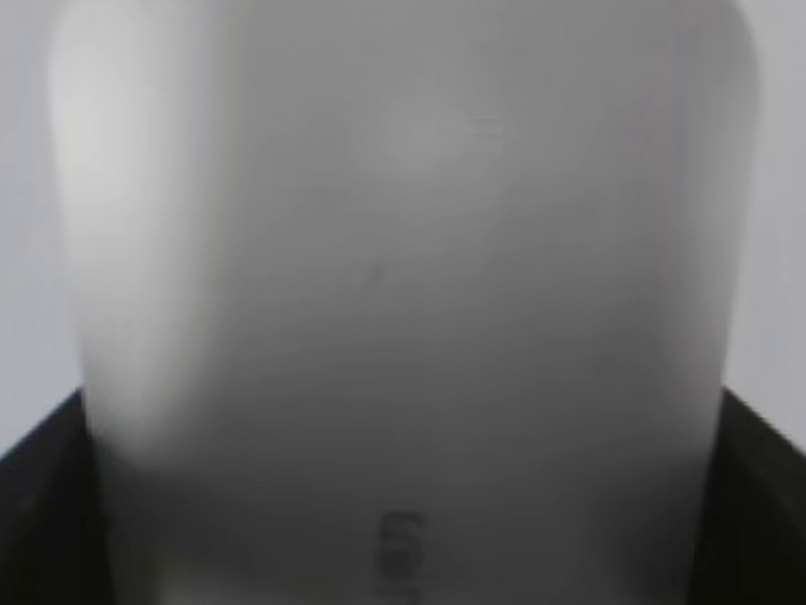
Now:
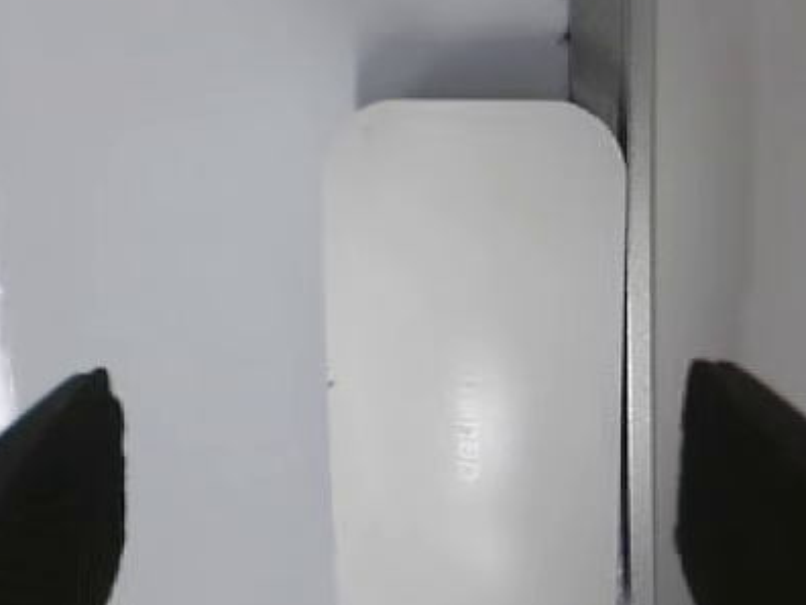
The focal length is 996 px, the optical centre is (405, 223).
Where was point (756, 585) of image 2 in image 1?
on the gripper
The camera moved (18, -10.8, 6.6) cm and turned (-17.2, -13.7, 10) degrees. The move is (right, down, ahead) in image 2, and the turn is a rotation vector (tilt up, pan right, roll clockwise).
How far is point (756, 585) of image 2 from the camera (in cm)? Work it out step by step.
In image 1: it moves with the camera, so can't triangulate
Depth ~ 9.8 cm
